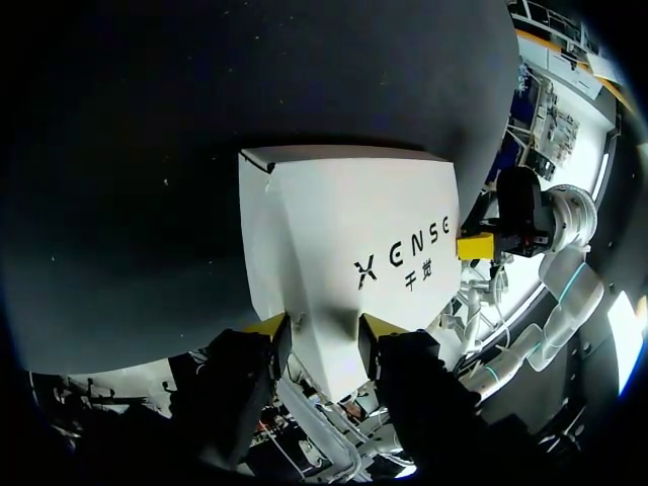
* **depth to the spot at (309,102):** 11.0 cm.
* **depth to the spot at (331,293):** 10.2 cm.
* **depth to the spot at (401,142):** 18.1 cm.
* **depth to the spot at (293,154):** 9.6 cm.
